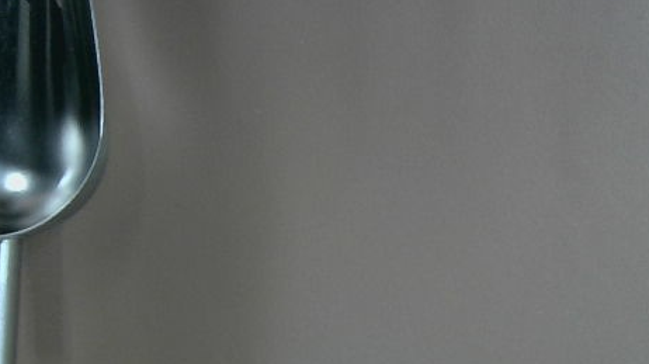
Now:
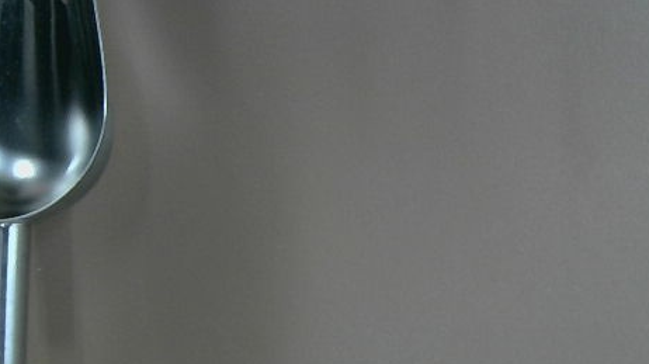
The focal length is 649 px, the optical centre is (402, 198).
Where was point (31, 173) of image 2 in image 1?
[23, 186]
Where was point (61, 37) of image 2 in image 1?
[56, 48]
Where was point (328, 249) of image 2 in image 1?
[324, 266]
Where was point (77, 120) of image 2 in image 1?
[72, 131]
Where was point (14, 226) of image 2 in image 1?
[6, 242]
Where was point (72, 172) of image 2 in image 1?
[65, 186]
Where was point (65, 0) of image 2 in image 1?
[61, 9]
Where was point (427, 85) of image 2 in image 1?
[427, 103]
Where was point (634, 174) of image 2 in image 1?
[630, 197]
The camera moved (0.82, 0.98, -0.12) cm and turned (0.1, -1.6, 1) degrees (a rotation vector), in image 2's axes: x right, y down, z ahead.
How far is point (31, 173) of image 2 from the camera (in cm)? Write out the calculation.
Same point in image 1: (23, 186)
Lens distortion: small
With the camera's turn undone = (23, 186) rotated by (-0.1, 1.6, -1) degrees = (47, 194)
Parallax in y = 194 − 173 = 21 px
Pixels from centre = 194 − 198 = -4 px
Depth = (focal length × move down − pixels from centre × move ahead) ÷ parallax = (649 × 0.98 − (-4) × (-0.12)) ÷ 21 = (636.02 − 0.48) ÷ 21 = 635.54 ÷ 21 = 30.3 cm
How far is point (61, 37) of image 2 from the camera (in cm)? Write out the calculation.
Same point in image 1: (56, 48)
Lens distortion: small
With the camera's turn undone = (56, 48) rotated by (-0.1, 1.6, -1) degrees = (77, 57)
Parallax in y = 57 − 37 = 20 px
Pixels from centre = 57 − 198 = -141 px
Depth = (focal length × move down − pixels from centre × move ahead) ÷ parallax = (649 × 0.98 − (-141) × (-0.12)) ÷ 20 = (636.02 − 16.92) ÷ 20 = 619.1 ÷ 20 = 31.0 cm
